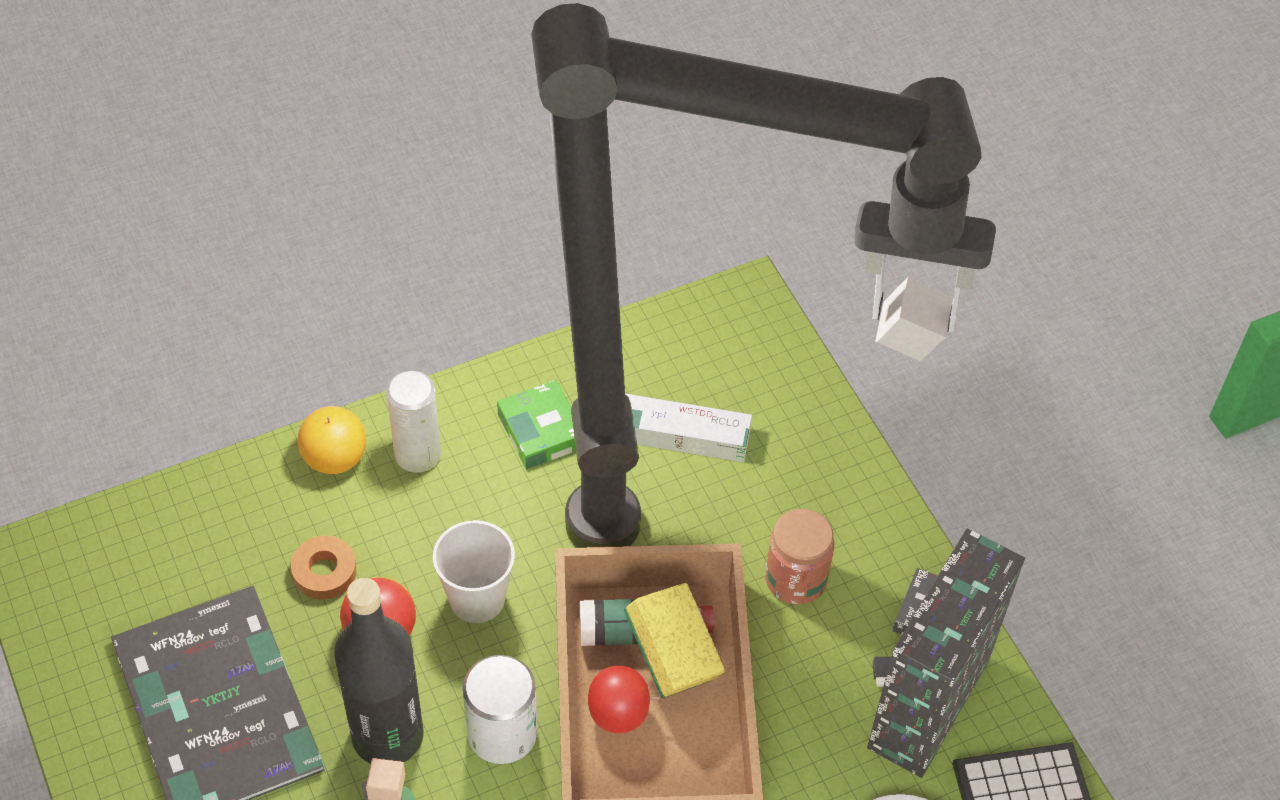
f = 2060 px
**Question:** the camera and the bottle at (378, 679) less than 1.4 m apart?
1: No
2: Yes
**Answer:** 1

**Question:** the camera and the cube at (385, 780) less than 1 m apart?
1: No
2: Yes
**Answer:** 1

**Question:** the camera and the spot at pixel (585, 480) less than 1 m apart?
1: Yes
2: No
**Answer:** 2

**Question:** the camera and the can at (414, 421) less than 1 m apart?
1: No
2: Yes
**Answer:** 1

